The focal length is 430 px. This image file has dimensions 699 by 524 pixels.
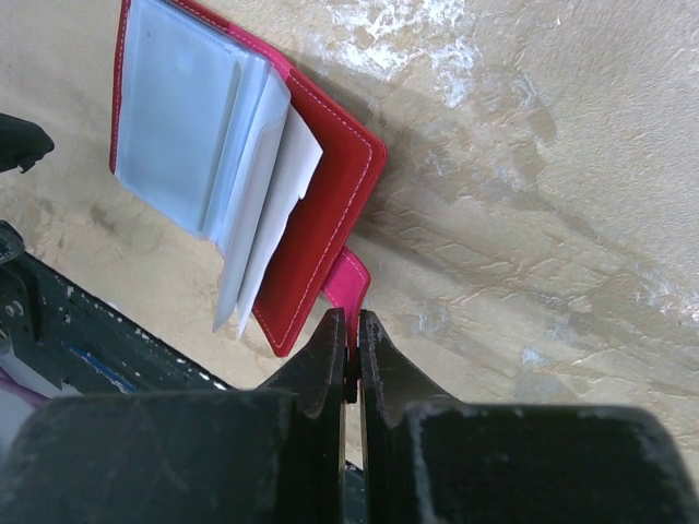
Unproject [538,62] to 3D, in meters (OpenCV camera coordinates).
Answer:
(0.057, -0.065, 0.134)

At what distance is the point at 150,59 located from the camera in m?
0.185

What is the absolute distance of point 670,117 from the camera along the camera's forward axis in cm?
12.4

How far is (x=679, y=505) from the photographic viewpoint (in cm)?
2.9

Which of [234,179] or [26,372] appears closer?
[234,179]

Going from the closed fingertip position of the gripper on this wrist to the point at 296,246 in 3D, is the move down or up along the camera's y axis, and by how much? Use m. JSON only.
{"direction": "up", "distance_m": 0.027}

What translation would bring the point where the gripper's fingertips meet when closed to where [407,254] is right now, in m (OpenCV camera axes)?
(0.022, -0.024, 0.032)

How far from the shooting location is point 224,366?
0.885 ft

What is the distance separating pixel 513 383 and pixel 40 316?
1.208 feet

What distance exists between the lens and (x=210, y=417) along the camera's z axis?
0.108 ft

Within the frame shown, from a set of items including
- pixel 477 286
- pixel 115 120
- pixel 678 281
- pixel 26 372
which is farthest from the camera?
pixel 26 372

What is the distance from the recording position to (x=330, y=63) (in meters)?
0.164

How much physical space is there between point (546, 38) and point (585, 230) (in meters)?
0.063

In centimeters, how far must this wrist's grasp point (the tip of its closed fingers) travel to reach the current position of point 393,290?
4.6

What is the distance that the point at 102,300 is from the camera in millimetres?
309

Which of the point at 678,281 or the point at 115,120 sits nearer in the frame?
the point at 678,281

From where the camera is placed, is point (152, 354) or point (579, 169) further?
point (152, 354)

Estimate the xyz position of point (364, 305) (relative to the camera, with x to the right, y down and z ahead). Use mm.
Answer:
(3, 17, 202)

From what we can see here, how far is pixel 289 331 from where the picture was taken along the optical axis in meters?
0.179

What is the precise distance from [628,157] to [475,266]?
0.063 m

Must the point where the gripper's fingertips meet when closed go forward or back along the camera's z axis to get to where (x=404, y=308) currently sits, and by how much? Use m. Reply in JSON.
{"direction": "forward", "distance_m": 0.043}

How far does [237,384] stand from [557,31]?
24.5 cm

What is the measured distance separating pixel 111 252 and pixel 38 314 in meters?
0.133

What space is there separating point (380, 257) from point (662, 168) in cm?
10.5

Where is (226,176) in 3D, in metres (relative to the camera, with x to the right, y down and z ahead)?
(-0.056, -0.040, 0.184)

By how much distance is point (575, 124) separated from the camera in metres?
0.136

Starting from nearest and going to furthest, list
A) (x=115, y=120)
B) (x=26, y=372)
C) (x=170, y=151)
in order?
(x=170, y=151) < (x=115, y=120) < (x=26, y=372)
